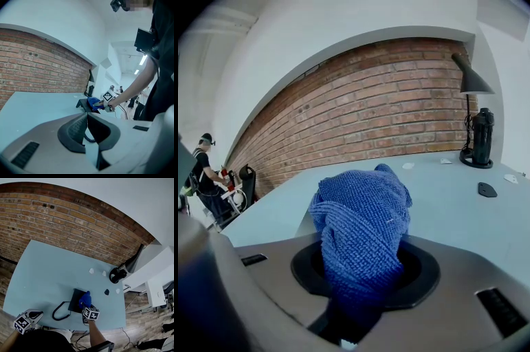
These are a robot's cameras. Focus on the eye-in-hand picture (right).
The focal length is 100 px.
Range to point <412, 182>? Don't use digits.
Twenty-nine centimetres

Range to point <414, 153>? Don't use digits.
Fifty-three centimetres

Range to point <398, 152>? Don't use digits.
Fifty-six centimetres

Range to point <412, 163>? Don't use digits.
Forty-two centimetres

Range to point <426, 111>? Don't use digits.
Forty-one centimetres

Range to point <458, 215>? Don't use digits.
Fourteen centimetres

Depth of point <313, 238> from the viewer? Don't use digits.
Eight centimetres

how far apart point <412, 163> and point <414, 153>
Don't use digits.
Sixteen centimetres

